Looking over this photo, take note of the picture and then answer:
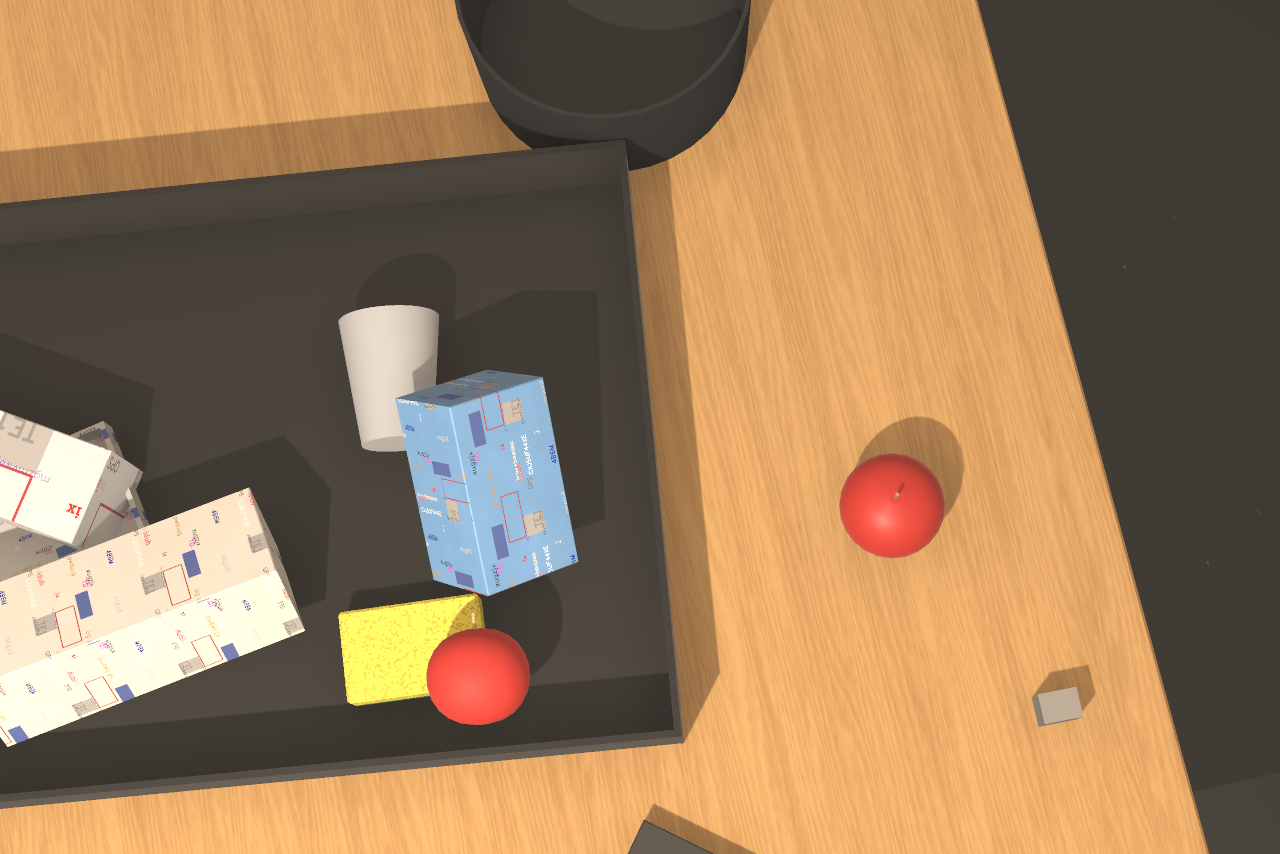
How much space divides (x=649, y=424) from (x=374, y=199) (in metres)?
0.27

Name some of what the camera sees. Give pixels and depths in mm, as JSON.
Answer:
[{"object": "sponge", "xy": [399, 645], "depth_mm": 1351}, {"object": "cup", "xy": [388, 366], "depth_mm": 1355}]

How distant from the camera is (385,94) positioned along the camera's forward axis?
4.810ft

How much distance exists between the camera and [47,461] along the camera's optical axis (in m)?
1.33

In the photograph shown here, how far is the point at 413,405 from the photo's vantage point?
4.282 feet

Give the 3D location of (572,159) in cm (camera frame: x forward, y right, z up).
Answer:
(138.8, -4.6, 18.2)

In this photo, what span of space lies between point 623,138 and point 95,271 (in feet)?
1.28

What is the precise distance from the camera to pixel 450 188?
1.42 metres

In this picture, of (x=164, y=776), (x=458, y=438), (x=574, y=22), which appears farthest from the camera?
(x=574, y=22)

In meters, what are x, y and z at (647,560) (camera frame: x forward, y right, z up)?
(1.385, 0.005, -0.091)

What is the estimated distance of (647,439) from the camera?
132.9 cm

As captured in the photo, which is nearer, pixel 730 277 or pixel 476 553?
pixel 476 553

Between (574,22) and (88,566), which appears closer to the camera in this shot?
(88,566)

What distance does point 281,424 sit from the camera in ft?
4.64

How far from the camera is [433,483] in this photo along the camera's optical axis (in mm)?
1313

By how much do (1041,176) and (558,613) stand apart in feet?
4.07

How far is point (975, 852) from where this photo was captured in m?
1.34

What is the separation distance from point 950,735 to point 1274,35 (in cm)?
139.5
